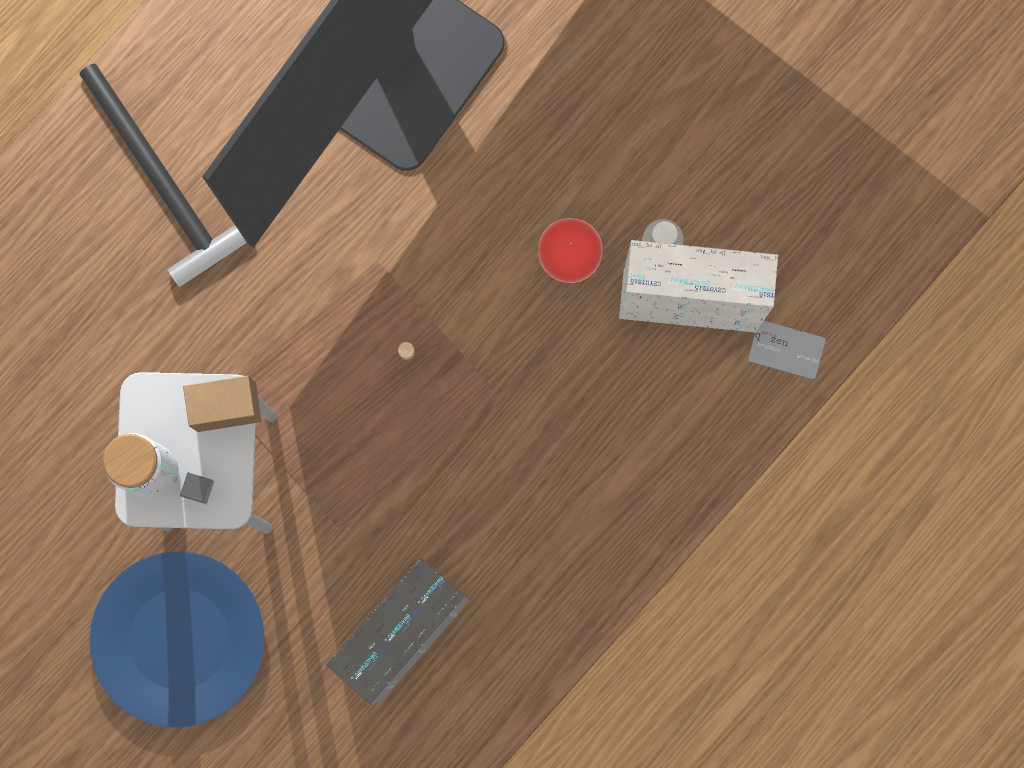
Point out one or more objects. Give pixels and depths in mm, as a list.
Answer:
- box [222, 404]: 2430 mm
- jar [140, 466]: 2346 mm

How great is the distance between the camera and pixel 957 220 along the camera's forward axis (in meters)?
2.81

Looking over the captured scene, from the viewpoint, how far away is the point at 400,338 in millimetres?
2789

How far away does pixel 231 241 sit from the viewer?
2782 mm

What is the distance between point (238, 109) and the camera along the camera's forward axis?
9.278ft

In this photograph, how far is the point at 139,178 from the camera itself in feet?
9.25

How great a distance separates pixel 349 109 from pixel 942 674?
155.7cm

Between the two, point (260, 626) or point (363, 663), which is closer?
point (363, 663)

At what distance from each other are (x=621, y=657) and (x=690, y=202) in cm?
108.4

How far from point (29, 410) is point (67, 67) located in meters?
1.16

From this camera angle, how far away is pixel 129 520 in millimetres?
2485

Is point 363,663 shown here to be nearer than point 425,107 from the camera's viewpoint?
Yes

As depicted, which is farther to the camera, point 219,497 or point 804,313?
point 804,313

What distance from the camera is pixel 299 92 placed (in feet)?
7.84

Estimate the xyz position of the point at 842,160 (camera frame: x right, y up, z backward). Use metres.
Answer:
(0.414, 0.280, -2.815)

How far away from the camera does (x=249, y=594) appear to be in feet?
8.97

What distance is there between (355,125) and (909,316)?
1.26 meters

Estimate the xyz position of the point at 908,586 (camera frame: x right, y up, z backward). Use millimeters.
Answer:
(647, -330, -3670)
